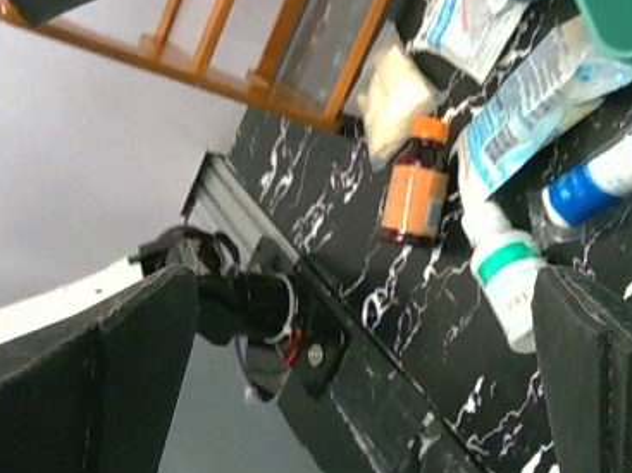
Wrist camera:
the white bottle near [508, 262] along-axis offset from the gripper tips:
15.1 centimeters
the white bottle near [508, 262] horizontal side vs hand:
right
